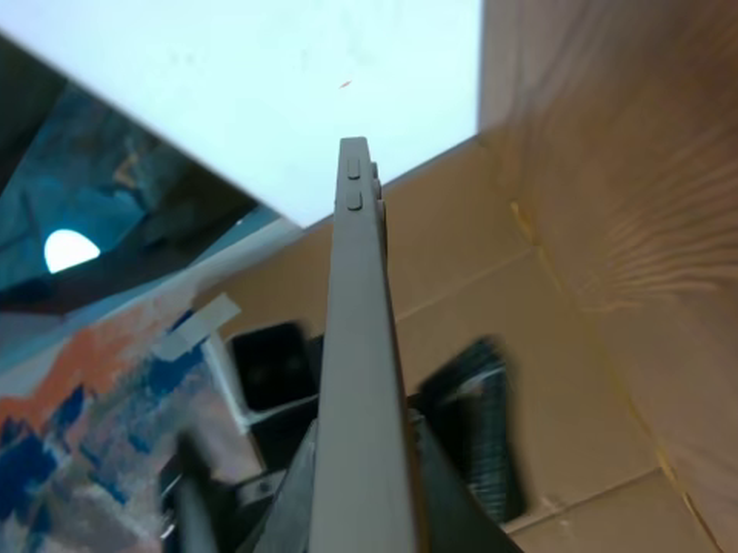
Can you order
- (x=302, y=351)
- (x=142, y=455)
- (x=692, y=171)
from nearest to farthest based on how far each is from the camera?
(x=302, y=351), (x=692, y=171), (x=142, y=455)

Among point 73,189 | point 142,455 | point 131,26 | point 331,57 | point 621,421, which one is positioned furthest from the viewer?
point 142,455

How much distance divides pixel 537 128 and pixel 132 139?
44.4 centimetres

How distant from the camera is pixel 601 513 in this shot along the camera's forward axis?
2.537 ft

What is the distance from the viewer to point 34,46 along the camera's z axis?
13.71 inches

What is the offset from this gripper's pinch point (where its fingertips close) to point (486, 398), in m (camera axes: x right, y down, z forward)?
(0.043, 0.007, 0.075)

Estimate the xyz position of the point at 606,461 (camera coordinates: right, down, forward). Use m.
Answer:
(0.365, 0.285, 0.775)

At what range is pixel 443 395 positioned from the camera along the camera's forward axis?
0.647ft

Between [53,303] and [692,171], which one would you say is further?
[53,303]

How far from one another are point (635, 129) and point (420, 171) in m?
0.509

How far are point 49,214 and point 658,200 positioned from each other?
2.116 ft

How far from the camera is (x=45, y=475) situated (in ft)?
3.098

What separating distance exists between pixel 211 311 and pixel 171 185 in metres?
0.325

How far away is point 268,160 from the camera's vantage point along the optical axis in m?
0.637

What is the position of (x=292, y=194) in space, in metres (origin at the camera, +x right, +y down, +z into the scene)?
(-0.117, -0.126, 0.759)

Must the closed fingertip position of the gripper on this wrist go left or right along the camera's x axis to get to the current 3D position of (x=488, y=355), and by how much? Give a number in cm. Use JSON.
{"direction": "right", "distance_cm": 4.2}

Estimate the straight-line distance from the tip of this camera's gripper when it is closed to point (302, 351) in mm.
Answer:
155

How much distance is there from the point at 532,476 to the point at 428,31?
0.669 m

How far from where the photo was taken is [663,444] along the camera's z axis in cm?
71.1

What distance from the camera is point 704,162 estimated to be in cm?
31.0

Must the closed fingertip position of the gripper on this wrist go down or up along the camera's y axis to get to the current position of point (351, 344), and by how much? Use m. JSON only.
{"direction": "up", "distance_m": 0.022}

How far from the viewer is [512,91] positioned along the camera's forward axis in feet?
1.878

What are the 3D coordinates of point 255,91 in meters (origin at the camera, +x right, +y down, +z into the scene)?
(-0.114, -0.187, 0.499)

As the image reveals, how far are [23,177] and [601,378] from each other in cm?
81.8

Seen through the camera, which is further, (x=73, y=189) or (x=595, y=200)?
(x=73, y=189)

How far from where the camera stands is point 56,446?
94.7 centimetres

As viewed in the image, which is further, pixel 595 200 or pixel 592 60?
pixel 595 200
